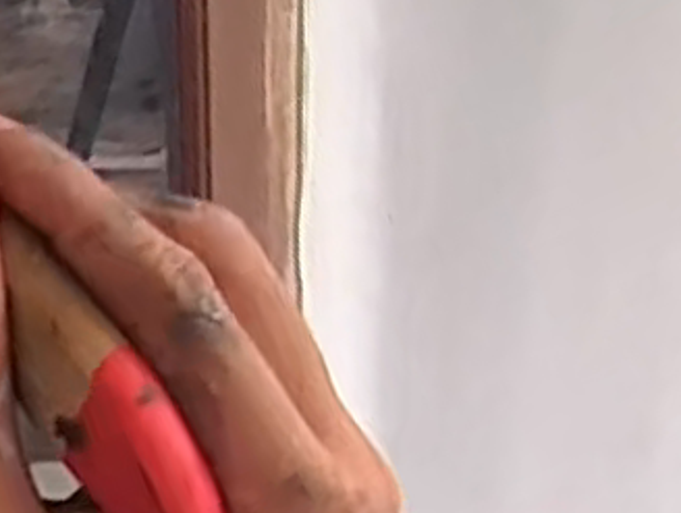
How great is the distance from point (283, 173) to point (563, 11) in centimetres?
30.7

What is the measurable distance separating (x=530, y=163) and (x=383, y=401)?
0.651 ft

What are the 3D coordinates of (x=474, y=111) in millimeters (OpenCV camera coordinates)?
(84, -91, 833)

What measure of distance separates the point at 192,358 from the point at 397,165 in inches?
22.34

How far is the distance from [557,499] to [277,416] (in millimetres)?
1001

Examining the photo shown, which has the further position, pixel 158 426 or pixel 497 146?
pixel 497 146

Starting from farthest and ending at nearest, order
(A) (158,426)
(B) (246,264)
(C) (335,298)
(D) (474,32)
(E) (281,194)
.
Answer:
(D) (474,32), (C) (335,298), (E) (281,194), (B) (246,264), (A) (158,426)

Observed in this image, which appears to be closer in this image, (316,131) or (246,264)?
(246,264)

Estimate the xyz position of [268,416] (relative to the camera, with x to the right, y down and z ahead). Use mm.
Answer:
(-10, 23, 193)

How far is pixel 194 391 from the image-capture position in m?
0.191

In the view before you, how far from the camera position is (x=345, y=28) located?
0.662m

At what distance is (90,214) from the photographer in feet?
0.633

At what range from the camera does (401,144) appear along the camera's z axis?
29.62 inches

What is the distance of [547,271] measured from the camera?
0.939m

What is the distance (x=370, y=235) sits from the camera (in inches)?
28.98

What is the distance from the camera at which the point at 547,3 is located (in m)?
0.842

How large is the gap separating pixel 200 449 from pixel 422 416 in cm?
64.2

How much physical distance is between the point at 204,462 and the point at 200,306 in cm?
2.2

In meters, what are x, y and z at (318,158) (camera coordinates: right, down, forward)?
(-0.011, -0.049, 0.664)

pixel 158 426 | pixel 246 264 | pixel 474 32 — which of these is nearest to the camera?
pixel 158 426

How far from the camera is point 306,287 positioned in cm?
67.6

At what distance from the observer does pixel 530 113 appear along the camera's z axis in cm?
84.3

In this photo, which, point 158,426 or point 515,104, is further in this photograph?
point 515,104
